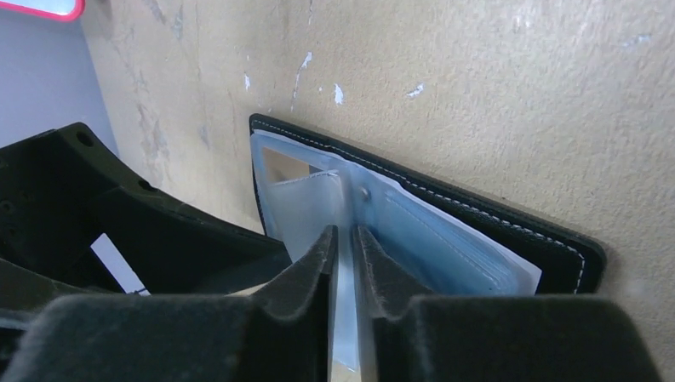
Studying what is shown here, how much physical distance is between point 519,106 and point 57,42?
588 mm

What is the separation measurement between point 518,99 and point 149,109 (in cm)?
34.1

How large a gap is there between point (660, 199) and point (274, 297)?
8.3 cm

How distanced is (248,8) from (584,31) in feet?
0.464

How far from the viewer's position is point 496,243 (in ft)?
0.323

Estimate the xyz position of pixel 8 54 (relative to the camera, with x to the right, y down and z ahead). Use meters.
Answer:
(-0.398, -0.166, 0.460)

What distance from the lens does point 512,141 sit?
0.308 ft

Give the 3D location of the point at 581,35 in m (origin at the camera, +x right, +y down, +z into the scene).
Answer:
(0.052, -0.033, 0.076)

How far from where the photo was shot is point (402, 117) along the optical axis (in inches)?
4.72

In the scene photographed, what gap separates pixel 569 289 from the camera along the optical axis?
87mm

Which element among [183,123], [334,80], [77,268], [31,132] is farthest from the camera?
[31,132]

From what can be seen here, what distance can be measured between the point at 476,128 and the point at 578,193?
30 millimetres

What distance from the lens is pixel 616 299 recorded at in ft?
0.281

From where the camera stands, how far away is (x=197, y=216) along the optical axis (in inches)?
6.85

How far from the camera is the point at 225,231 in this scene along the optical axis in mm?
173

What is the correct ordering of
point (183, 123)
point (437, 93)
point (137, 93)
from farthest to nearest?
point (137, 93), point (183, 123), point (437, 93)

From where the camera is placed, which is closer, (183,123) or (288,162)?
(288,162)

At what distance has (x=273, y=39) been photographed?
0.529 ft

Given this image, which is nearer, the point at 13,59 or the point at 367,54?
the point at 367,54

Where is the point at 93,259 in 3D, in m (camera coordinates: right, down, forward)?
(-0.114, 0.032, 0.175)

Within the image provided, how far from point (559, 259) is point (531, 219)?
1.2cm

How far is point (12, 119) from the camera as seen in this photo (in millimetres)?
482
